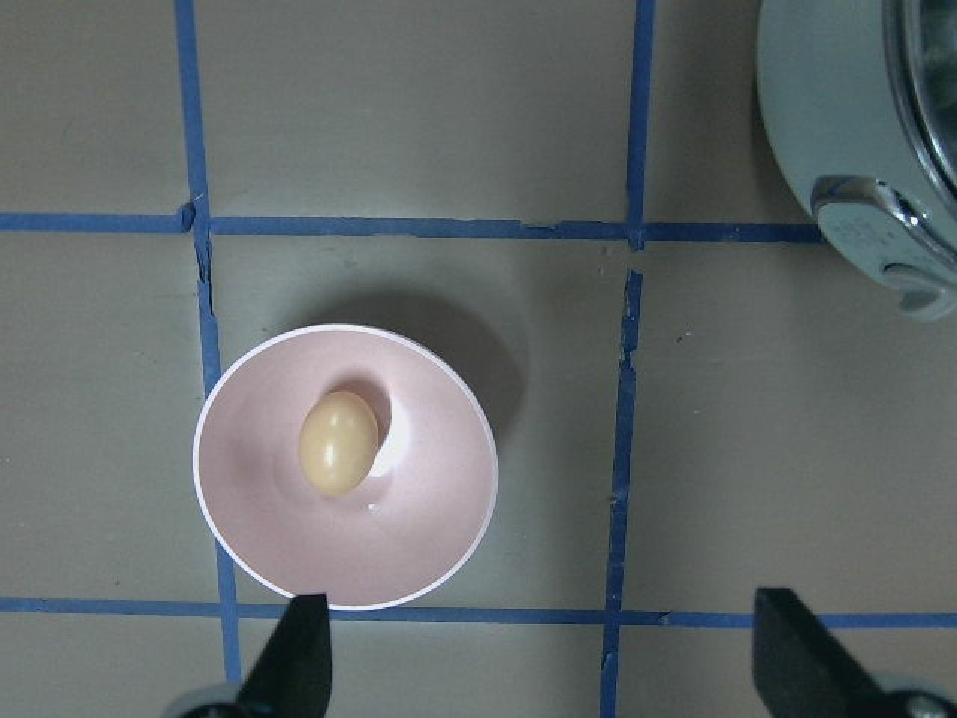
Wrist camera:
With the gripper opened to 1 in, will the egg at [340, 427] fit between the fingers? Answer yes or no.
no
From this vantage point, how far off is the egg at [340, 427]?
That's 36.8 cm.
